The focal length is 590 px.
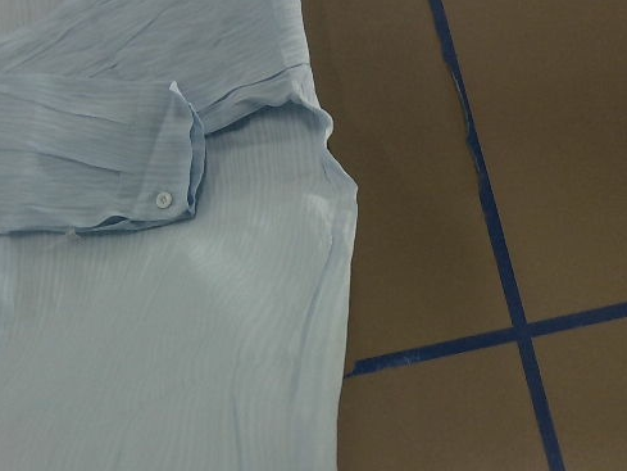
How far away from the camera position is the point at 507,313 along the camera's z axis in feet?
1.391

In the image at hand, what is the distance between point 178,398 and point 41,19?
1.096ft

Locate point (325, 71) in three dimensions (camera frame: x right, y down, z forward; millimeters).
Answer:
(9, -124, 446)

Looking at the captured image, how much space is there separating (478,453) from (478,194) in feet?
0.590

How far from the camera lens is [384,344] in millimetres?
427

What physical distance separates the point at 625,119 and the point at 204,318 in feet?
1.065

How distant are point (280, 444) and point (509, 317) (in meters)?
0.226

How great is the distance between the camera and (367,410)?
1.387 ft

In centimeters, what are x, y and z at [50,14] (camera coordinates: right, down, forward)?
(-21.0, -17.6, 45.9)

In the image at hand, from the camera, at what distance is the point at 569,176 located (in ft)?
1.408

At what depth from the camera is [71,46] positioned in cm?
45.7

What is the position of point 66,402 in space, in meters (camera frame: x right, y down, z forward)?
(-0.144, 0.097, 0.341)

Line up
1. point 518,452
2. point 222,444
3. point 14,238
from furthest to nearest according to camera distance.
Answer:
point 14,238 → point 518,452 → point 222,444

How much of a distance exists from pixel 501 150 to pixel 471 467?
0.222m

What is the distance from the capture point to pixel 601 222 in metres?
0.426

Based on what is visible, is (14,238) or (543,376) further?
(14,238)

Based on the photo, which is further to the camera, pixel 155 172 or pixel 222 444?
pixel 155 172

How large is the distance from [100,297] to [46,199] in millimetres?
104

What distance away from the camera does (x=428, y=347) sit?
0.424m

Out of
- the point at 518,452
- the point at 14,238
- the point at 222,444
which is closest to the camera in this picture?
the point at 222,444

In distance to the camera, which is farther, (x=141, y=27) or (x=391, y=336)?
(x=141, y=27)

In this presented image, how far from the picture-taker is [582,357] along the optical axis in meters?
0.417

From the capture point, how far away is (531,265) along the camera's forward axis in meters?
0.426
